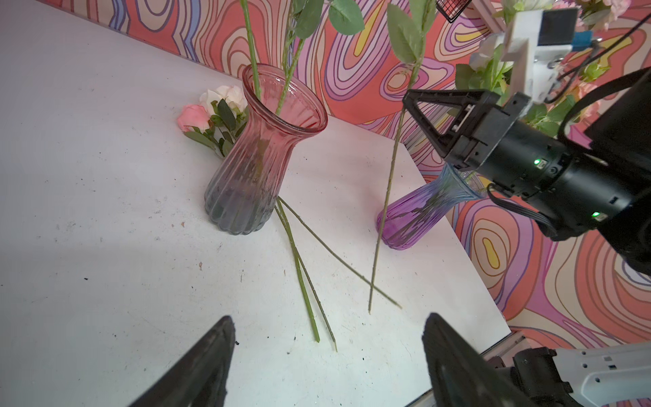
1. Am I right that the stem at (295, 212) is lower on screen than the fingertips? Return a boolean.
False
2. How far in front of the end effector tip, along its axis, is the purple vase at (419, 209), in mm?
369
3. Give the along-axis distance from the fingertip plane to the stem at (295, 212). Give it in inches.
13.0
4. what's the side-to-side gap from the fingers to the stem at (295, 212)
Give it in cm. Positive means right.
-5.9
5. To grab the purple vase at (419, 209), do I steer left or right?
right
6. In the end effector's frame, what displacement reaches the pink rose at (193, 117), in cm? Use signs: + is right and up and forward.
-22.4, 3.1, 34.7
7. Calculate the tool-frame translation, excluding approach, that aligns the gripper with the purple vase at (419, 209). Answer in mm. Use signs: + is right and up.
204, -152
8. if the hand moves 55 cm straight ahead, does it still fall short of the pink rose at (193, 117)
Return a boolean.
False
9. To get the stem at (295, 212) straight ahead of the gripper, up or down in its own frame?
down
